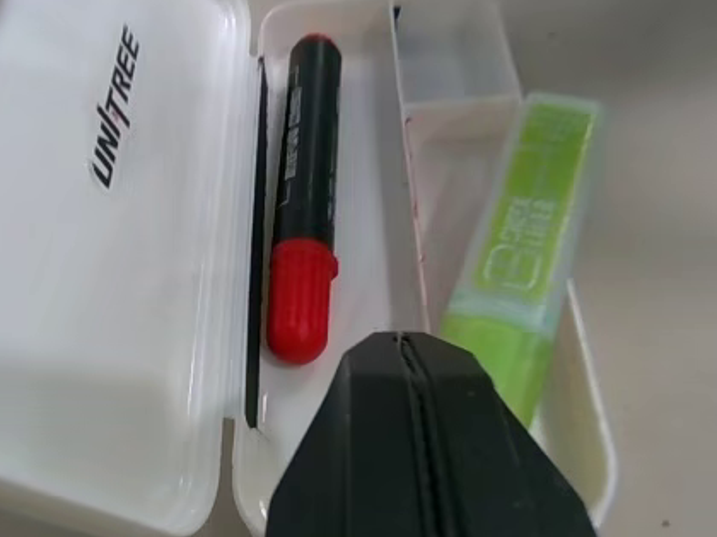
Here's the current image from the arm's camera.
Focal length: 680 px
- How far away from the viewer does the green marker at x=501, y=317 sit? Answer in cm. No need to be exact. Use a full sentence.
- From the lens, the green marker at x=501, y=317 is about 16 cm away.
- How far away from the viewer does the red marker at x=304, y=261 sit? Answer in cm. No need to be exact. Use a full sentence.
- From the lens, the red marker at x=304, y=261 is about 18 cm away.
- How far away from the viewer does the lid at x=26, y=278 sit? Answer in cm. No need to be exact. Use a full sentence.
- From the lens, the lid at x=26, y=278 is about 12 cm away.
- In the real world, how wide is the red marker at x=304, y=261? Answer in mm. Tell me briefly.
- The width of the red marker at x=304, y=261 is 16 mm.
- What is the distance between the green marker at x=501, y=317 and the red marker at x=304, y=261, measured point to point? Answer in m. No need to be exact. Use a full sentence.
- The segment joining the green marker at x=501, y=317 and the red marker at x=304, y=261 has a length of 0.05 m.
